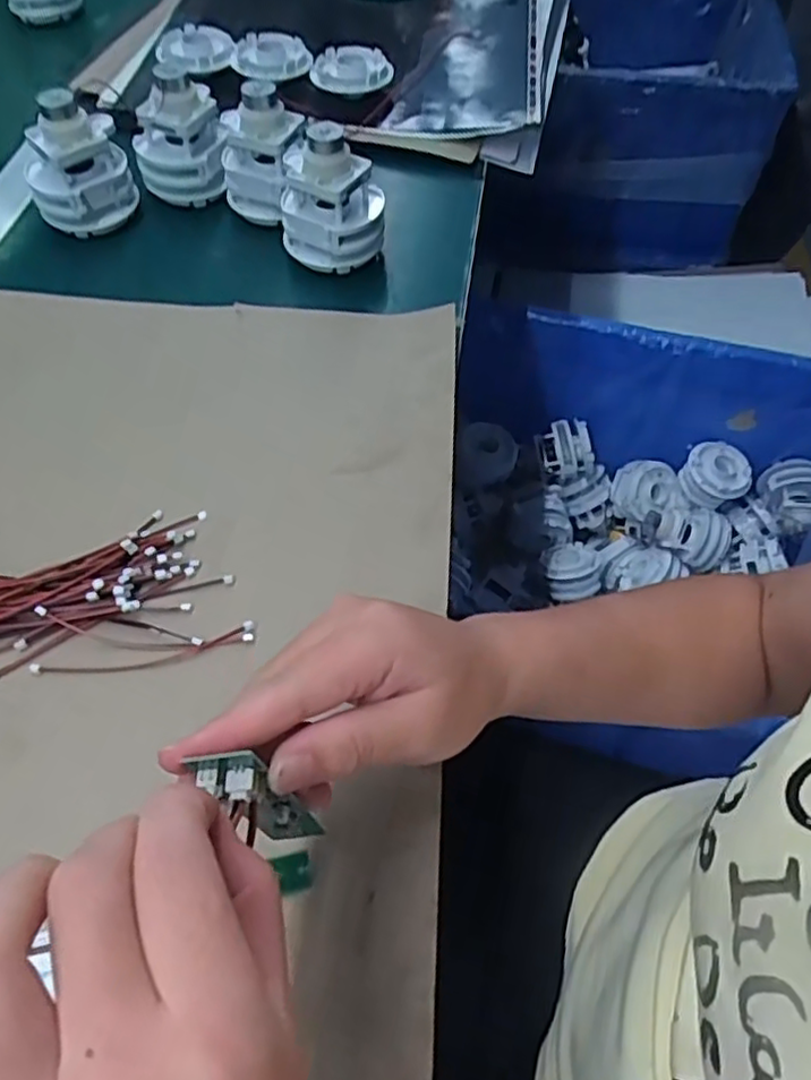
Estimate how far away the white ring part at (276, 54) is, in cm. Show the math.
Edges: (234, 49), (312, 64)
Physical span ~ 6.7 cm
Apparent span = sqrt((312 - 234)**2 + (64 - 49)**2) = 79 px
Focal length ~ 740 px
Distance from the camera = focal length * physical span / apparent span = 740 * 6.7 / 79 = 62.8 cm
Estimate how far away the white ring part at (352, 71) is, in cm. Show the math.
Edges: (309, 69), (394, 69)
Physical span ~ 6.9 cm
Apparent span = 394 - 309 = 85 px
Distance from the camera = focal length * physical span / apparent span = 740 * 6.9 / 85 = 60.1 cm
